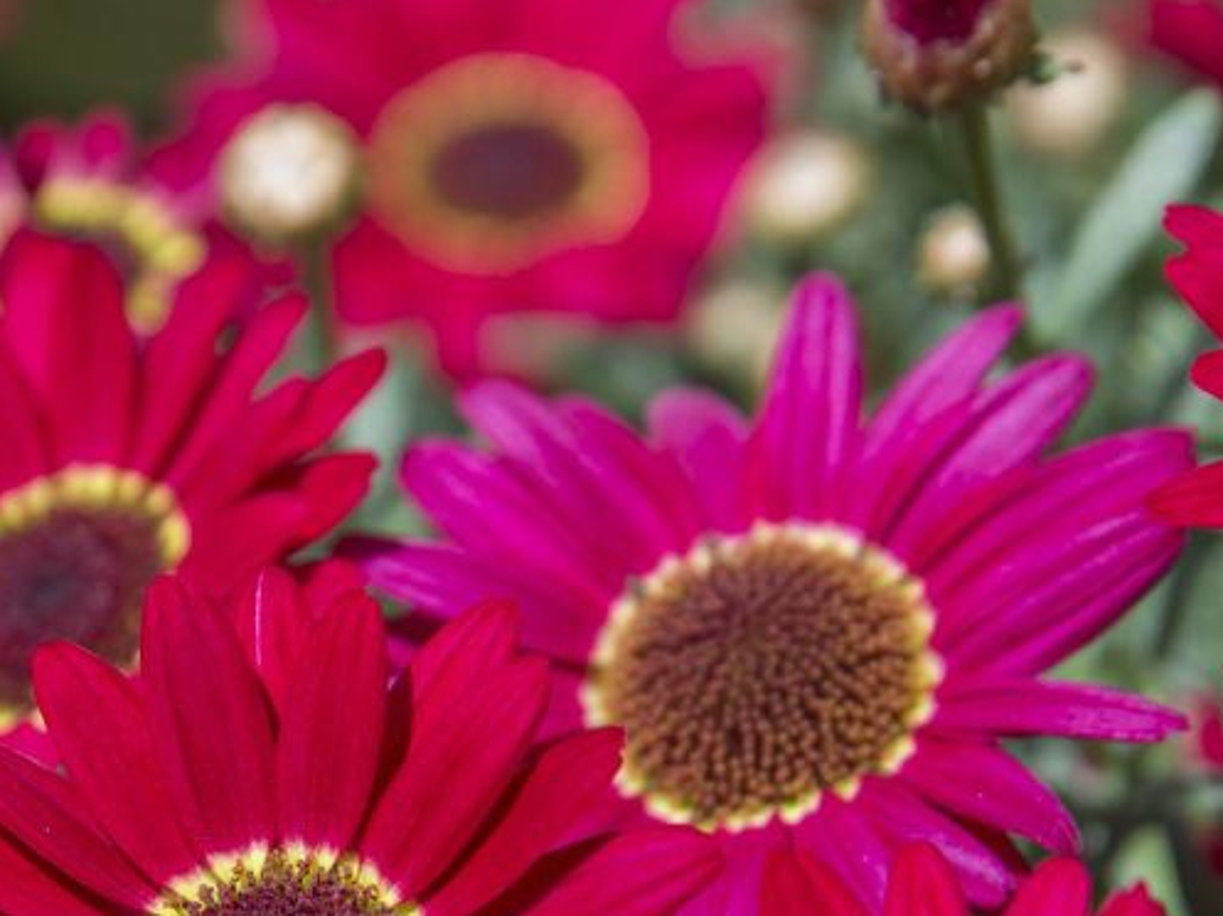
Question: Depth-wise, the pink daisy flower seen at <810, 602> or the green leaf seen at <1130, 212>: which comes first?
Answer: the pink daisy flower

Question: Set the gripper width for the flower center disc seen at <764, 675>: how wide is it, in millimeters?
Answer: about 22 millimeters

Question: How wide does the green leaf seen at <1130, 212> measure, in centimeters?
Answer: about 0.5 centimeters

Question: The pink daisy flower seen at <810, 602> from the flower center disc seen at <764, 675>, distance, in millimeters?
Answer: about 6 millimeters

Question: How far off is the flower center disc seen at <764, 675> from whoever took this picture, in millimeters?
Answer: about 270 millimeters

